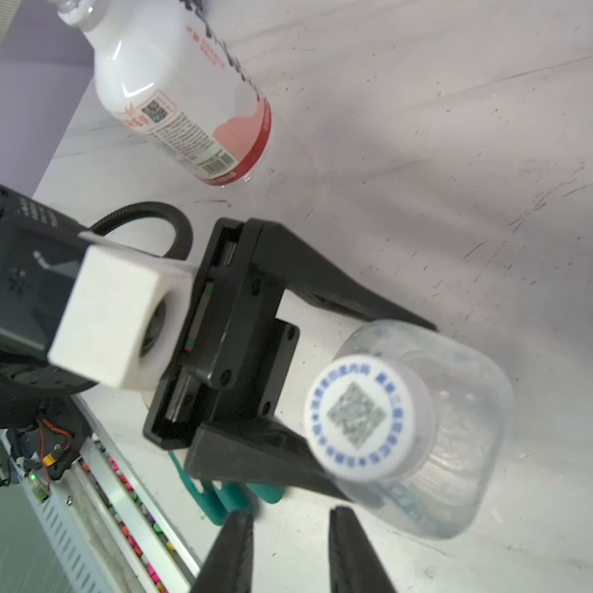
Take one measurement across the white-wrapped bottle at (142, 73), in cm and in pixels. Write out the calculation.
Physical size ≈ 7.1 cm
Edge pixels: (100, 100), (211, 30)
Size in pixels = √((211 - 100)² + (100 - 30)²) = 131 px
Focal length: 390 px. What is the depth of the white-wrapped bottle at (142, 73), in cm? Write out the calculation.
Distance = focal length × physical size / size in pixels = 390 × 7.1 / 131 = 21.1 cm
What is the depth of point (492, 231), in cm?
27.9
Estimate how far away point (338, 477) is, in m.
0.10
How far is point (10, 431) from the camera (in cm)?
51.0
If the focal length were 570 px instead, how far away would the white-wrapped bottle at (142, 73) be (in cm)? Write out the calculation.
Distance = focal length × physical size / size in pixels = 570 × 7.1 / 131 = 30.9 cm
